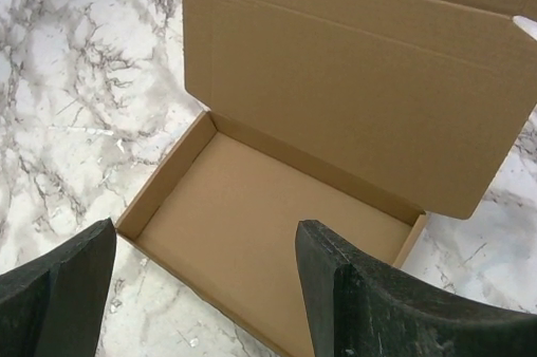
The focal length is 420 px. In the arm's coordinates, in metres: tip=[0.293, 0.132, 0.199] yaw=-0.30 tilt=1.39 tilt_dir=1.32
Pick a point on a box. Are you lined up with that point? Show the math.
Box: pixel (362, 66)
Where the gripper would land, going straight down: (282, 315)
Offset right in the image ≈ 0.076 m
Offset up in the image ≈ 0.125 m
Image right, in the arm's axes = (cos(yaw), sin(yaw)) = (cos(-0.30), sin(-0.30)) = (0.955, -0.296)
Image up, in the arm's axes = (-sin(yaw), cos(yaw)) = (0.296, 0.955)
Move = offset right × image right + offset up × image up = 0.076 × (0.955, -0.296) + 0.125 × (0.296, 0.955) = (0.110, 0.097) m
Goal = tip + move = (0.293, 0.132) + (0.110, 0.097) = (0.403, 0.229) m
Distance to move = √(0.110² + 0.097²) = 0.147 m
Lined up (within 0.02 m)? 0.147 ≥ 0.02, so no
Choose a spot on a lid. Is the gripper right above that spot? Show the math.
Lid: pixel (364, 42)
Where the gripper would land, going straight down: (282, 315)
Offset right in the image ≈ 0.078 m
Offset up in the image ≈ 0.132 m
Image right, in the arm's axes = (cos(yaw), sin(yaw)) = (cos(-0.30), sin(-0.30)) = (0.955, -0.296)
Image up, in the arm's axes = (-sin(yaw), cos(yaw)) = (0.296, 0.955)
Move = offset right × image right + offset up × image up = 0.078 × (0.955, -0.296) + 0.132 × (0.296, 0.955) = (0.114, 0.103) m
Goal = tip + move = (0.293, 0.132) + (0.114, 0.103) = (0.407, 0.235) m
Distance to move = √(0.114² + 0.103²) = 0.154 m
Lined up (within 0.02 m)? 0.154 ≥ 0.02, so no
